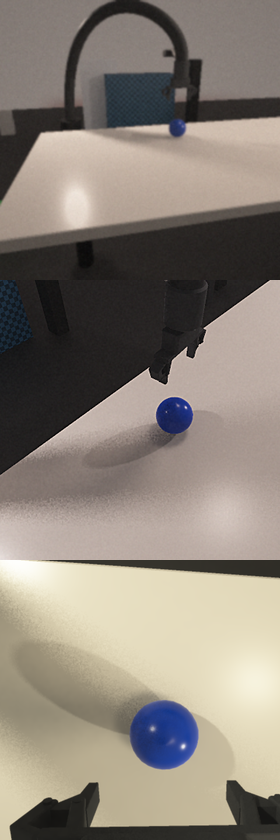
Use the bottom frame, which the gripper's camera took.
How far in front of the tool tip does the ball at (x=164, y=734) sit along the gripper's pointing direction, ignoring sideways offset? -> Something like 74 mm.
